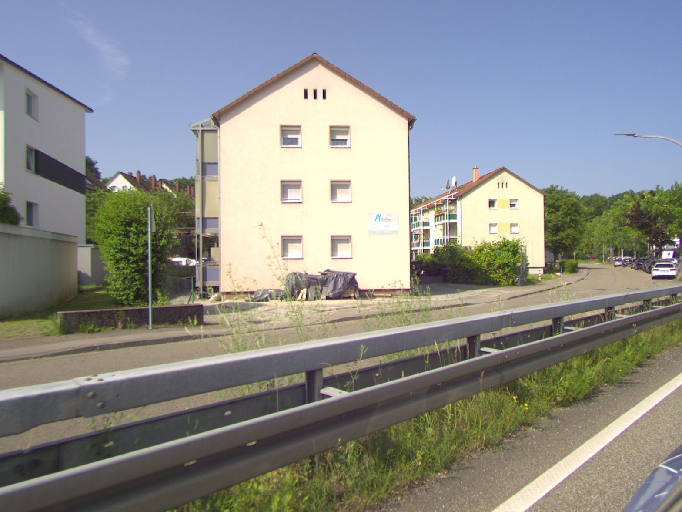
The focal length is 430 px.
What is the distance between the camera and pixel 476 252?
30629mm

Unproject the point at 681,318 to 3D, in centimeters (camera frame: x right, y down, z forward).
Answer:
(677, 120, 886)

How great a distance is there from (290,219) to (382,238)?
4.57m

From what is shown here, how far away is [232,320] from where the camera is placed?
1310 centimetres

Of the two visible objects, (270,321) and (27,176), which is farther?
(27,176)

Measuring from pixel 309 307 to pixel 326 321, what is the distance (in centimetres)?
330

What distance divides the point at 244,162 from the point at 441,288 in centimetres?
1431

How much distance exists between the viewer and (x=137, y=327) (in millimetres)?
10596

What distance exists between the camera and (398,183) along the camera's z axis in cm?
2145

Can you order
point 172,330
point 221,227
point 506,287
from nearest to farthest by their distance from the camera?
1. point 172,330
2. point 221,227
3. point 506,287

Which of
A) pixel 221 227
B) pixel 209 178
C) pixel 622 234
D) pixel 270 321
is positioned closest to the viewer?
pixel 270 321

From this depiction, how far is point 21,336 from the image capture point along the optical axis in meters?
9.19

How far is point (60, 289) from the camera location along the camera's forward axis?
48.3ft

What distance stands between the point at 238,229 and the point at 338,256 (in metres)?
5.02

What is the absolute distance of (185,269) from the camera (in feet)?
115

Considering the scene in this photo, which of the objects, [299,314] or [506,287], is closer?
[299,314]

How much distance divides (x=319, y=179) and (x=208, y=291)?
7.90 meters

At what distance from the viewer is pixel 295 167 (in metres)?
20.9

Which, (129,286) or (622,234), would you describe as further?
(622,234)

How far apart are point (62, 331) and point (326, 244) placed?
1296cm

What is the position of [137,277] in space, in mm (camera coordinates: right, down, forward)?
(-6443, 676, 13464)

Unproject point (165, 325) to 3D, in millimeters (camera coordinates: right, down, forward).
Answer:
(-4574, 1726, 11116)

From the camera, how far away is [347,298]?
1951cm
